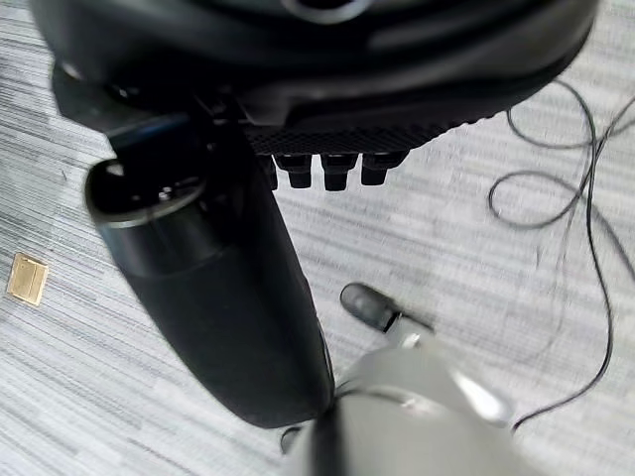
What's the 3D distance the surface at (71, 284) to the surface at (97, 136)? -> About 40.7 centimeters apart.
the surface at (97, 136) vs the surface at (626, 224), which is further away -> It would be the surface at (97, 136).
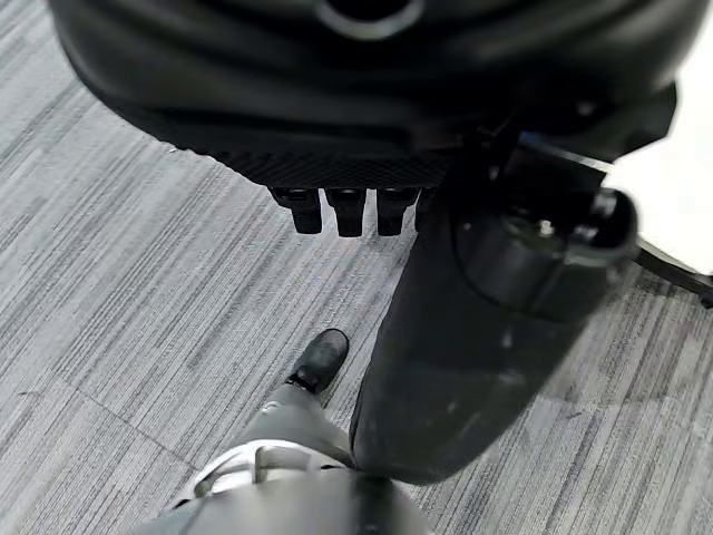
What's the 3D distance the surface at (514, 357) to the surface at (447, 211)? -> About 3.1 centimeters apart.
the surface at (447, 211) vs the surface at (173, 280), which is further away -> It would be the surface at (173, 280).
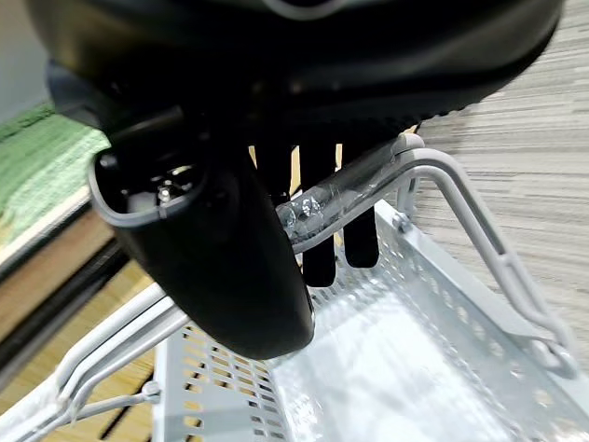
What's the 3D distance the surface at (533, 201) to the surface at (523, 384)? -> About 90.6 centimeters apart.
the surface at (533, 201) vs the surface at (523, 384), which is further away -> It would be the surface at (533, 201).
